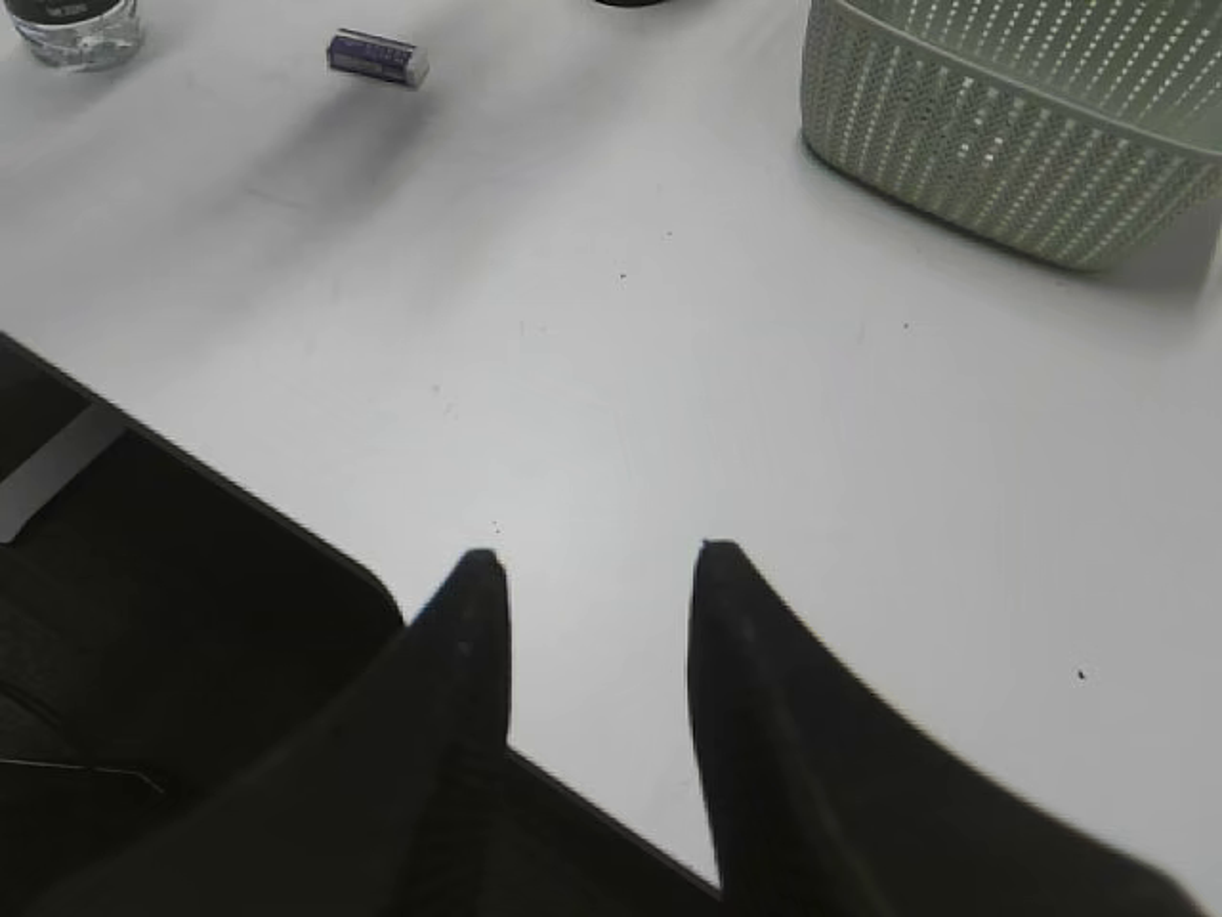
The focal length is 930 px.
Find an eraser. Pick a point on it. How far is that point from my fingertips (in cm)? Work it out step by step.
Where the fingertips would meet: at (606, 621), depth: about 12.1 cm
Eraser: at (377, 56), depth: about 47.0 cm
Forward = object depth - fingertip depth = 47.0 - 12.1 = 34.9 cm
Right of the fingertips: about -11.7 cm
Down from the fingertips: about -20.9 cm
Total distance = sqrt(forward^2 + right^2 + down^2) = sqrt(34.9^2 + (-11.7)^2 + (-20.9)^2) = 42.3 cm
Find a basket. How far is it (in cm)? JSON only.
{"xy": [991, 132], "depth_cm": 40.0}
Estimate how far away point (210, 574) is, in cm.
104.9
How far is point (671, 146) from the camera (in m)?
0.470
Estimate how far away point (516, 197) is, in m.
0.442
